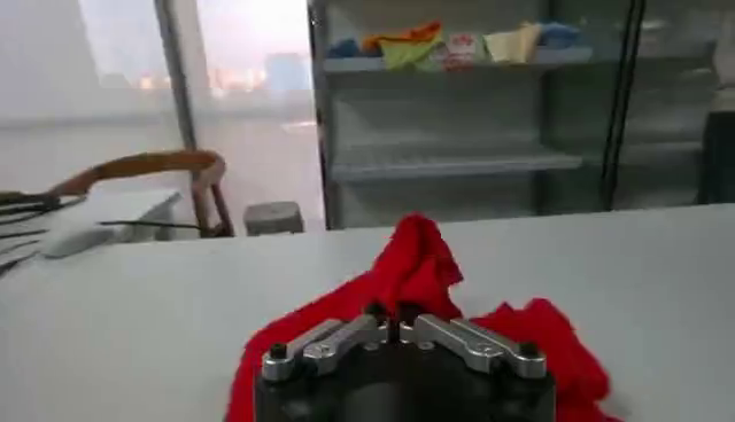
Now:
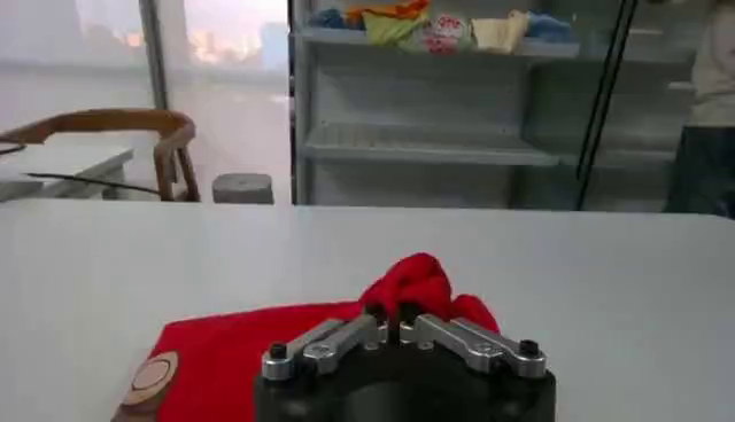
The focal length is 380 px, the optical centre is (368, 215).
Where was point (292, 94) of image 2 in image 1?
[319, 122]
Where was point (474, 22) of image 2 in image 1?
[487, 37]
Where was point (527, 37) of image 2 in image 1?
[539, 46]
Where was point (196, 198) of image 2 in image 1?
[231, 232]
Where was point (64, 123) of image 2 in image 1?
[105, 171]
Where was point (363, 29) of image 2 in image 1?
[380, 55]
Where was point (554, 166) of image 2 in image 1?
[578, 168]
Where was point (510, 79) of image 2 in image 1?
[524, 87]
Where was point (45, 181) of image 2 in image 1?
[115, 228]
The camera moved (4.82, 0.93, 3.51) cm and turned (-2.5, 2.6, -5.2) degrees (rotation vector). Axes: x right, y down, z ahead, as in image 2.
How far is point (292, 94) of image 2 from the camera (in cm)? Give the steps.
Match in image 1: (319, 122)
Lens distortion: small
Without the rotation = (319, 122) rotated by (2.5, -2.6, 5.2) degrees = (310, 99)
Disparity in x = 310 − 292 = 18 px
Pixels from centre = 310 − 368 = -58 px
Depth = (focal length × move right − pixels from centre × move ahead) ÷ disparity = (380 × 4.82 − (-58) × 3.51) ÷ 18 = (1831.6 − (-203.58)) ÷ 18 = 2035.18 ÷ 18 = 113.1 cm
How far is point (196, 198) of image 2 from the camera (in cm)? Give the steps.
Match in image 1: (231, 232)
Lens distortion: small
Without the rotation = (231, 232) rotated by (2.5, -2.6, 5.2) degrees = (211, 202)
Disparity in x = 211 − 196 = 15 px
Pixels from centre = 211 − 368 = -157 px
Depth = (focal length × move right − pixels from centre × move ahead) ÷ disparity = (380 × 4.82 − (-157) × 3.51) ÷ 15 = (1831.6 − (-551.07)) ÷ 15 = 2382.67 ÷ 15 = 158.8 cm
